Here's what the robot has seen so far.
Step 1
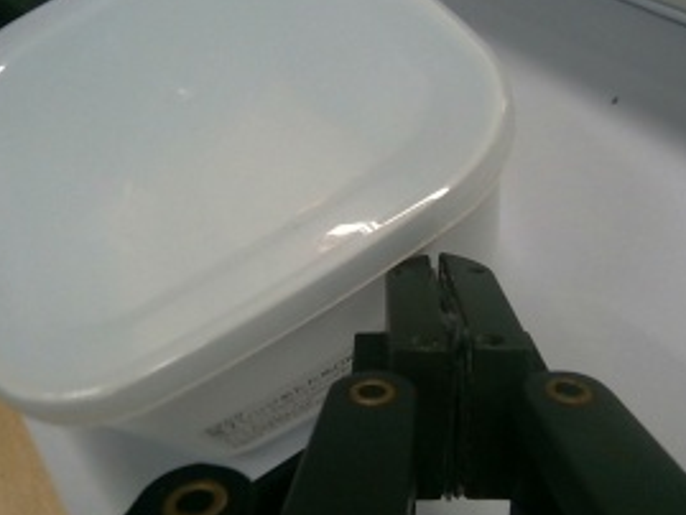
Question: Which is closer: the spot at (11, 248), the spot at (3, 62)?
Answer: spot at (11, 248)

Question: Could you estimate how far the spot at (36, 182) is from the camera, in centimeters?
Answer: 12.5

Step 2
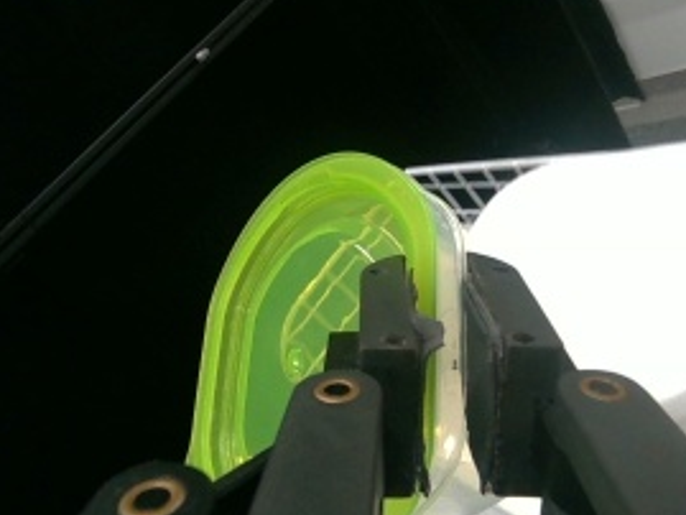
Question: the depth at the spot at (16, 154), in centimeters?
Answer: 101.3

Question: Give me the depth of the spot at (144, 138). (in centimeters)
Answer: 108.9

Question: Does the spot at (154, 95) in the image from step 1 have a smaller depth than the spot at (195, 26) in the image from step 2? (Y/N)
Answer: Y

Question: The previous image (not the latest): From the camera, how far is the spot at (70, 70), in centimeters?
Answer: 13.6

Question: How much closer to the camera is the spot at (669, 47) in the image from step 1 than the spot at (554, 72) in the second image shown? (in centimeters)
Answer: 126.1

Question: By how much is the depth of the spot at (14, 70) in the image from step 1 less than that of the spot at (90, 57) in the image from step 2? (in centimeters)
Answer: 91.8

